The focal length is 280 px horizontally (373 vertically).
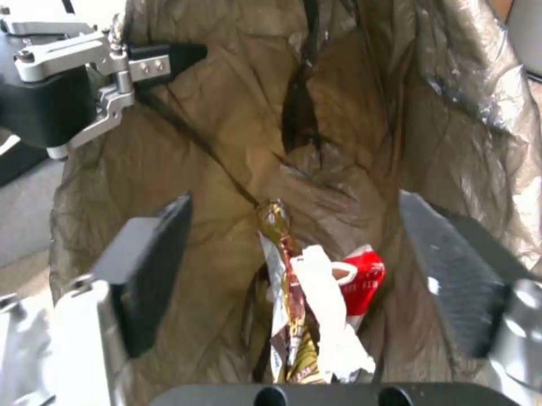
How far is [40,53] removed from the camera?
0.135 meters

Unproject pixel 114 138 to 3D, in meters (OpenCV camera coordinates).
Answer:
(-0.119, -0.036, 0.206)

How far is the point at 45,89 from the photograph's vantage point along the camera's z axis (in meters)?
0.135

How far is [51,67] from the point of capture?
0.446 feet

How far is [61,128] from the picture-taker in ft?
0.480

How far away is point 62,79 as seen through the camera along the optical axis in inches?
5.56

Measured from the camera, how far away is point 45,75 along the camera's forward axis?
0.135 m

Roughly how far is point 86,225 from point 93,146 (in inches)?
1.64

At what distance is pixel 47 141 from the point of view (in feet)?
0.479

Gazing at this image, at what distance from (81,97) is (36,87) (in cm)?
2.3

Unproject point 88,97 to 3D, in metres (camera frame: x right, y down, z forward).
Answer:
(-0.107, -0.046, 0.159)

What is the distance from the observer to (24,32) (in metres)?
0.164

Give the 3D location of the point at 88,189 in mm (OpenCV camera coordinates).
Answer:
(-130, -7, 194)

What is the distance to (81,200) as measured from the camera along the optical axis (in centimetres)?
18.8
